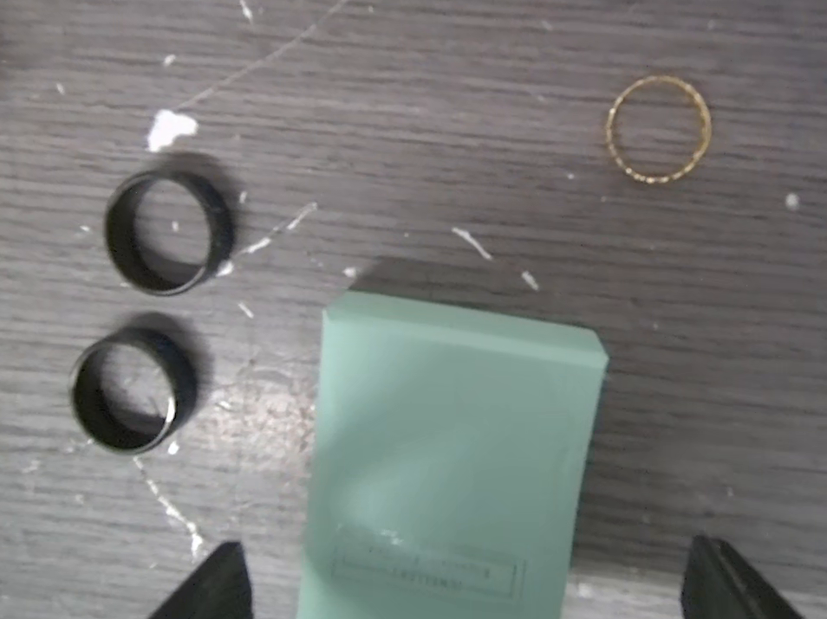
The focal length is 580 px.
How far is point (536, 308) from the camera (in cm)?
11.5
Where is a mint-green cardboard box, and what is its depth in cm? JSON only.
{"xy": [456, 405], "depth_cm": 9.7}
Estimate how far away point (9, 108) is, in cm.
12.0
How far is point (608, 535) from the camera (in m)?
0.118
